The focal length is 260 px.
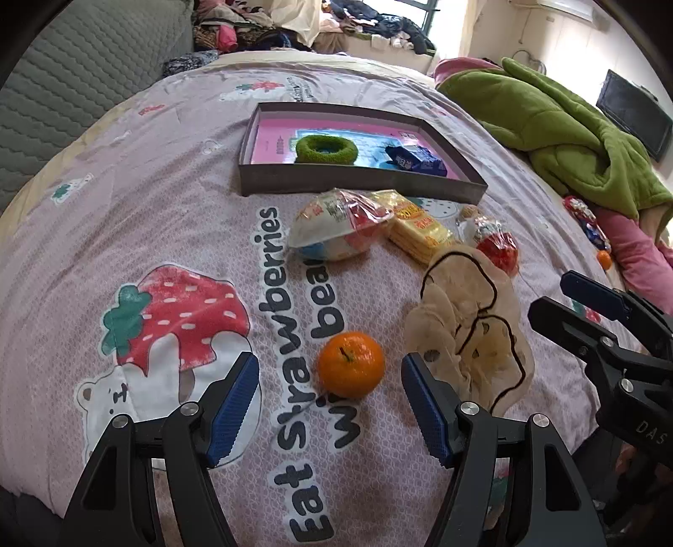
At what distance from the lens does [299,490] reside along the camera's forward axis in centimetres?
11.0

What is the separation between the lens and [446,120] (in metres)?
0.494

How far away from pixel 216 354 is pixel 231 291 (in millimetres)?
45

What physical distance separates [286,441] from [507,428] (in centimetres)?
11.1

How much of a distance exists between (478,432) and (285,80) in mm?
754

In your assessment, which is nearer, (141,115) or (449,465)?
(449,465)

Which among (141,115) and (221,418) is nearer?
(221,418)

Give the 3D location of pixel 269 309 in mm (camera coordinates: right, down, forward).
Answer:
(-42, 13, 167)

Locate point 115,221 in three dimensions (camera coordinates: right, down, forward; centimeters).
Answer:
(-22.1, -6.9, 18.8)

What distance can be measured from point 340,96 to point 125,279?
1.840 ft

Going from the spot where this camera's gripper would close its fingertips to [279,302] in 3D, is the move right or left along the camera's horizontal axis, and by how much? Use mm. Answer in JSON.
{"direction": "left", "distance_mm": 35}

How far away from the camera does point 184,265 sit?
0.177 meters

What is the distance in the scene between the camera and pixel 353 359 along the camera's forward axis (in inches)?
5.29

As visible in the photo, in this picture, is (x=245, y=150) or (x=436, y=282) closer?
(x=436, y=282)

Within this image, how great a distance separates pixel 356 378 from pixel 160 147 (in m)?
0.387

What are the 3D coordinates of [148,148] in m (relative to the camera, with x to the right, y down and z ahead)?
(-0.272, -0.207, 0.270)

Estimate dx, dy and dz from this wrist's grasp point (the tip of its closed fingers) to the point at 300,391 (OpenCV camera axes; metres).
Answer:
(-0.018, 0.025, 0.013)

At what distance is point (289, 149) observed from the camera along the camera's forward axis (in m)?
0.296

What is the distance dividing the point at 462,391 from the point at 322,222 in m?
0.135

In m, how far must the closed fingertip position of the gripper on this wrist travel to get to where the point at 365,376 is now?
0.022

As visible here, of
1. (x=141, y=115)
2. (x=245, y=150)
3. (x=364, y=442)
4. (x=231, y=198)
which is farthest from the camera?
(x=141, y=115)

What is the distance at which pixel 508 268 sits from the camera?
17.4 centimetres

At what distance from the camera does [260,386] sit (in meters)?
0.141

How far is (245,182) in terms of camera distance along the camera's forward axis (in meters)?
0.229

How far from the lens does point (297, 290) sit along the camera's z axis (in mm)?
179

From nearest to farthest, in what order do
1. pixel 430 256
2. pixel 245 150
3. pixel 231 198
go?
1. pixel 430 256
2. pixel 231 198
3. pixel 245 150

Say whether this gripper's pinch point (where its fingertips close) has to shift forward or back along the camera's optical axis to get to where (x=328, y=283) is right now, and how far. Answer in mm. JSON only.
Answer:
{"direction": "forward", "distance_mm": 56}
